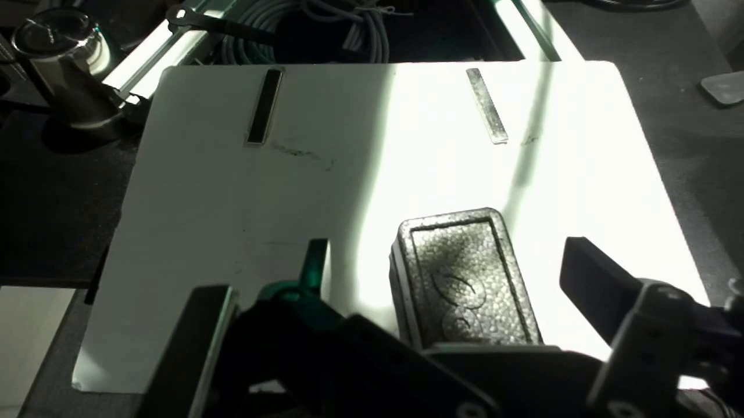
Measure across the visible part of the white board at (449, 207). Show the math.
Actual span ~ 30.1 cm
Edge pixels: (115, 232), (666, 192)
Apparent span = sqrt((666 - 115)**2 + (232 - 192)**2) = 552 px
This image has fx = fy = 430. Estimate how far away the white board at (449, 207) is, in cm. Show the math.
Depth = focal length * actual span / apparent span = 430 * 30.1 / 552 = 23.4 cm
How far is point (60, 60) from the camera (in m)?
0.27
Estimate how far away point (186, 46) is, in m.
0.31
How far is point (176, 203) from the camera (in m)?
0.23
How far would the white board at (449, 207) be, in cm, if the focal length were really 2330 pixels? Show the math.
Depth = focal length * actual span / apparent span = 2330 * 30.1 / 552 = 127.1 cm
